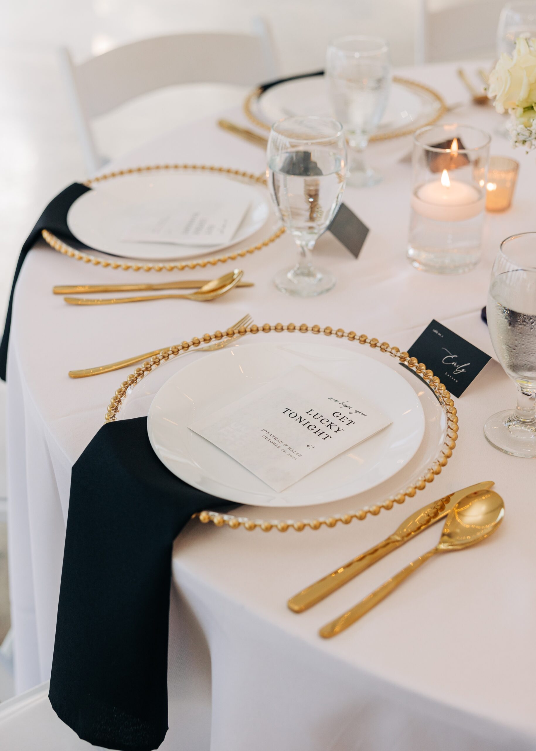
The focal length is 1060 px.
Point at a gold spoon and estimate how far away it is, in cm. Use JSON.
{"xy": [452, 538], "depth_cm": 92.4}
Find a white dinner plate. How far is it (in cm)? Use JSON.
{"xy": [251, 375], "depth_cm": 107.7}
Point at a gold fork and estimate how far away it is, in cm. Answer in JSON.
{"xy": [158, 351], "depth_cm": 113.8}
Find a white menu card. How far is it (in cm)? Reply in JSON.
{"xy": [290, 426], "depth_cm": 100.7}
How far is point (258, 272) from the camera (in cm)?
131.9
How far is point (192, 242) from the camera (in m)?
1.340
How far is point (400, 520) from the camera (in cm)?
94.4
